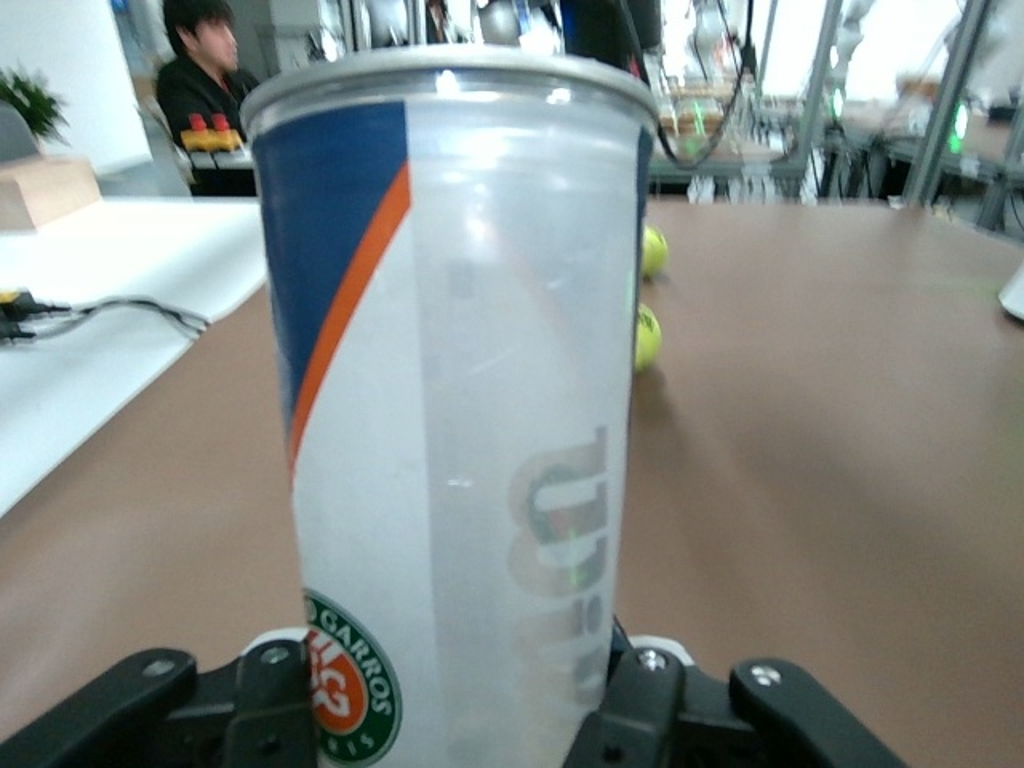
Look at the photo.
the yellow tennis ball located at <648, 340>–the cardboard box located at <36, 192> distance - 1.185 meters.
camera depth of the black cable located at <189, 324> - 0.728 meters.
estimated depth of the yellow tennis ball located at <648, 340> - 0.617 meters.
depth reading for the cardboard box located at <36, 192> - 1.134 meters.
